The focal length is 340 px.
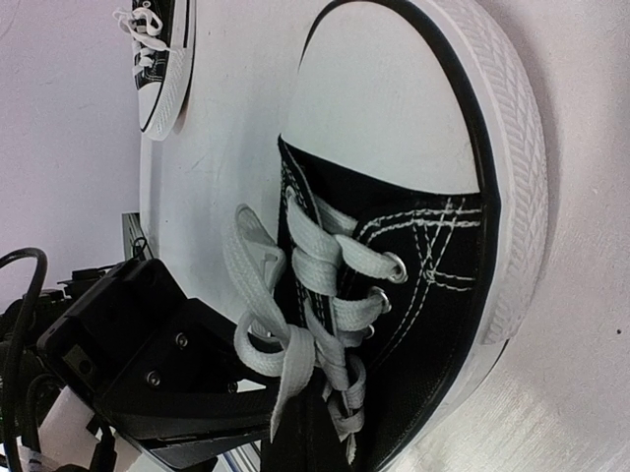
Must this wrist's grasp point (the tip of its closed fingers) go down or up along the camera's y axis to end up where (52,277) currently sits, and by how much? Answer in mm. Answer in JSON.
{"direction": "down", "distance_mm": 34}

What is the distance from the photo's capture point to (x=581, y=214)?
0.07 m

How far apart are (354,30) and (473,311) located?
0.07 metres

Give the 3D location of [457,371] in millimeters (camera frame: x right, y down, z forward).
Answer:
(39, 35, 78)

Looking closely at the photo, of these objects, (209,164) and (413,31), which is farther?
(209,164)

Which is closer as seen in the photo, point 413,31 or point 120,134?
point 413,31

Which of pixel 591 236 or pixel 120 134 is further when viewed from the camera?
pixel 120 134

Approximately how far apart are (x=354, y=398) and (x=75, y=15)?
663 millimetres

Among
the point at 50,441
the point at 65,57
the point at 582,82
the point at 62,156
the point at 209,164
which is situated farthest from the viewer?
the point at 62,156

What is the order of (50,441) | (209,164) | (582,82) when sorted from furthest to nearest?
(209,164) → (50,441) → (582,82)

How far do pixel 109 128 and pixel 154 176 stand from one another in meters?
0.17

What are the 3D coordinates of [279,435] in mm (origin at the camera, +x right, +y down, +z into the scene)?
(-7, 47, 70)

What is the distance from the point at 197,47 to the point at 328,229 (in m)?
0.28

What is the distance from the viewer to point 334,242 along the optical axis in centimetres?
9.3

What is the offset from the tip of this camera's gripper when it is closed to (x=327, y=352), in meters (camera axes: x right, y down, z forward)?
(0.004, -0.015, 0.009)

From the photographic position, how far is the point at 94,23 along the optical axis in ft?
1.38

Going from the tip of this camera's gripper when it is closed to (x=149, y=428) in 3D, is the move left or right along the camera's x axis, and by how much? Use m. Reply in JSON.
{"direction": "left", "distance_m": 0.061}

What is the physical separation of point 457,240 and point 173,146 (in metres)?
0.36

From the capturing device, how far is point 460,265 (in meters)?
0.07

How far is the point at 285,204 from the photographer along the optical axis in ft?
0.37

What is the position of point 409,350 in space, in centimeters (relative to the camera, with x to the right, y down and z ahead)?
(2.8, 3.2, 8.8)

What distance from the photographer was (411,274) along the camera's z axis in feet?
0.26

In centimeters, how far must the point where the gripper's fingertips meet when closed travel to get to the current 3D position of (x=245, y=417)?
2.3

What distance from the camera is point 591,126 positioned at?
0.06m

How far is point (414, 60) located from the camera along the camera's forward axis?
6.4cm

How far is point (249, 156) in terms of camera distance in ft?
0.69

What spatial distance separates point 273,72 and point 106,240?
0.59 metres
